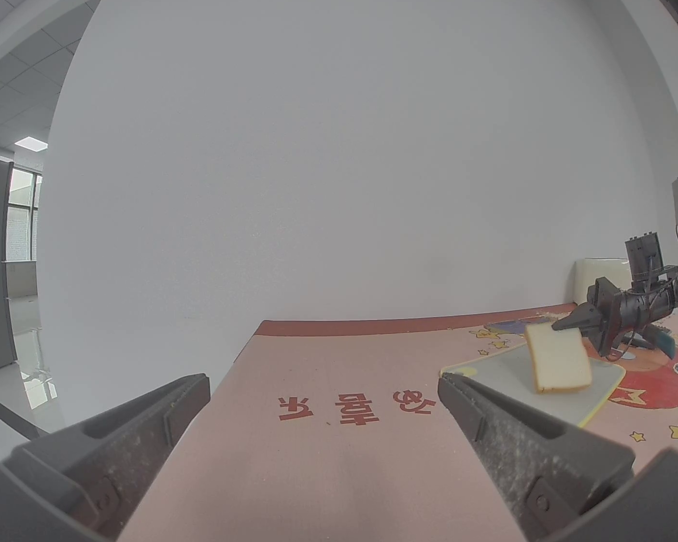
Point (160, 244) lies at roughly 0.558 m from the camera.
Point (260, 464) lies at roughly 0.171 m from the camera.
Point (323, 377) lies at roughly 0.335 m from the camera.
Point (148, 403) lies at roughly 0.062 m from the camera.
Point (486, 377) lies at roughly 0.312 m from the camera.
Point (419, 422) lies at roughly 0.235 m from the camera.
